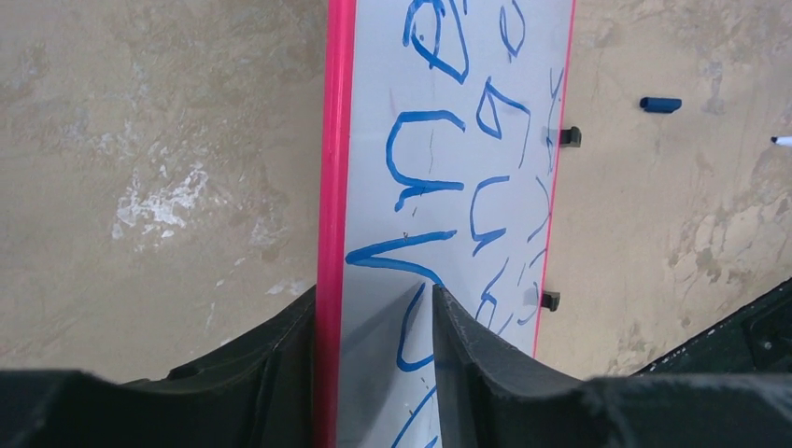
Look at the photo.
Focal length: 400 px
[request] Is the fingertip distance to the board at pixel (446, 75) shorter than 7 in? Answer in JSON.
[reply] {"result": true}
